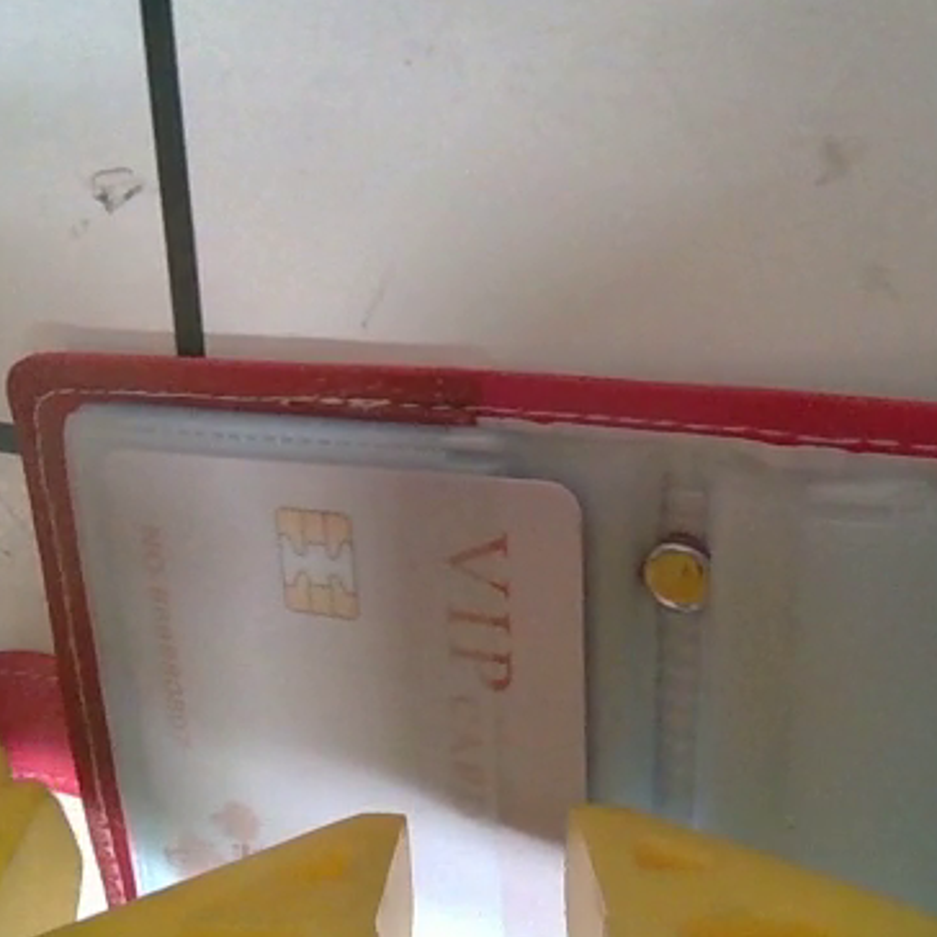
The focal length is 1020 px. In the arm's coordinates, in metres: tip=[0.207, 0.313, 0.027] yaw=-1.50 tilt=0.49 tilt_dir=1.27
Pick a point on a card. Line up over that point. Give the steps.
Card: pixel (389, 608)
Spot straight below the gripper: (521, 820)
Error right in the image ≈ -0.014 m
Error up in the image ≈ 0.021 m
Image right, in the arm's axes = (cos(yaw), sin(yaw)) = (cos(-1.50), sin(-1.50)) = (0.071, -0.997)
Image up, in the arm's axes = (-sin(yaw), cos(yaw)) = (0.997, 0.071)
Move = error right × image right + error up × image up = -0.014 × (0.071, -0.997) + 0.021 × (0.997, 0.071) = (0.020, 0.015) m
Goal = tip + move = (0.207, 0.313) + (0.020, 0.015) = (0.227, 0.328) m
Length of the move = √(0.020² + 0.015²) = 0.025 m
Lined up to begin with (within 0.02 m)? 0.025 ≥ 0.02, so no
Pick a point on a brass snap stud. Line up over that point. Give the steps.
Brass snap stud: pixel (675, 572)
Spot straight below the gripper: (521, 820)
Error right in the image ≈ 0.014 m
Error up in the image ≈ 0.028 m
Image right, in the arm's axes = (cos(yaw), sin(yaw)) = (cos(-1.50), sin(-1.50)) = (0.071, -0.997)
Image up, in the arm's axes = (-sin(yaw), cos(yaw)) = (0.997, 0.071)
Move = error right × image right + error up × image up = 0.014 × (0.071, -0.997) + 0.028 × (0.997, 0.071) = (0.029, -0.012) m
Goal = tip + move = (0.207, 0.313) + (0.029, -0.012) = (0.236, 0.301) m
Length of the move = √(0.029² + (-0.012)²) = 0.031 m
Lined up to begin with (within 0.02 m)? 0.031 ≥ 0.02, so no
